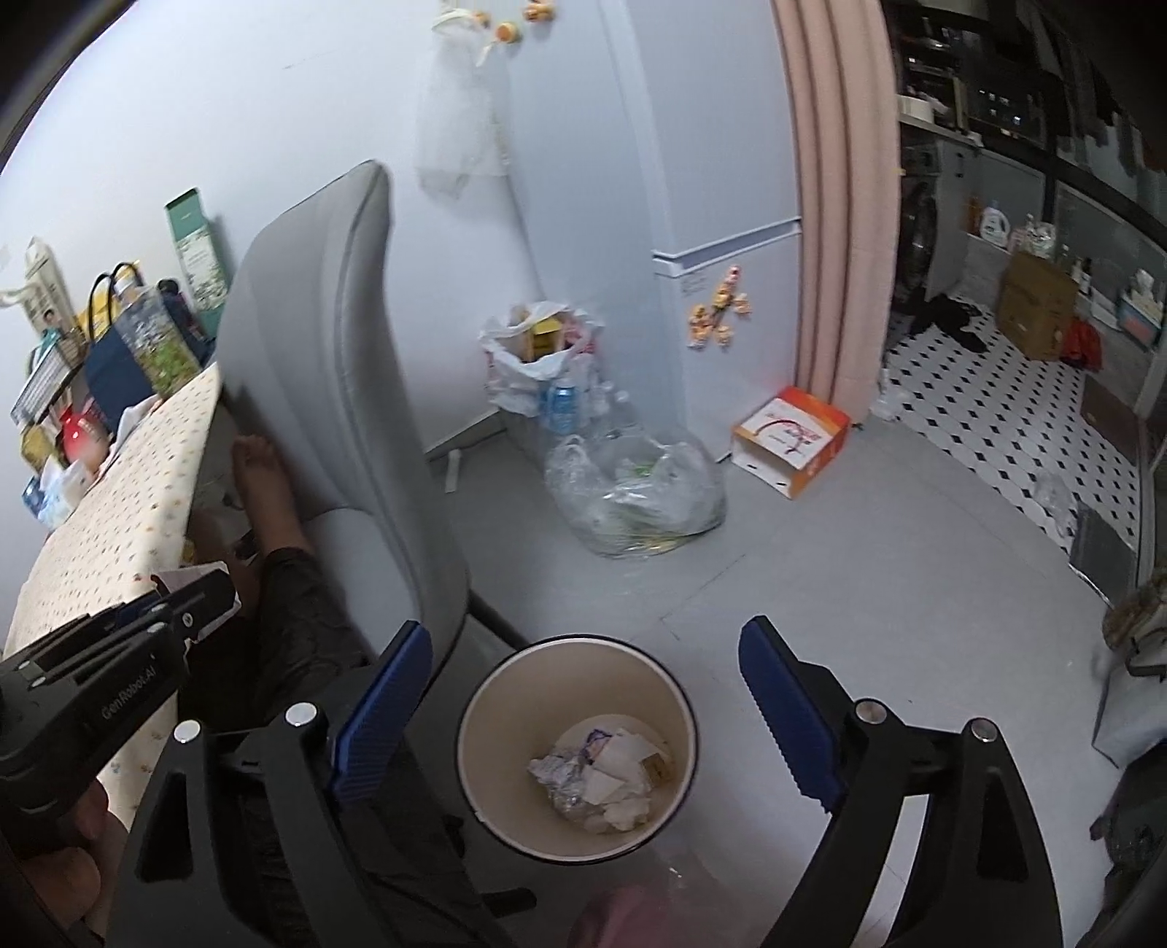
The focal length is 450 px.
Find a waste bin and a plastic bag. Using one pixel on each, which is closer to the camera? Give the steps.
Waste bin: pixel (556, 686), depth ≈ 52.0 cm
Plastic bag: pixel (629, 491), depth ≈ 89.4 cm
Depths: 52.0 < 89.4
Closer: waste bin
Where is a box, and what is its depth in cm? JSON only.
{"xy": [792, 439], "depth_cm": 99.9}
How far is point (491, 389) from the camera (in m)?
1.08
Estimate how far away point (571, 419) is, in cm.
96.9
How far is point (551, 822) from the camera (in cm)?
47.1
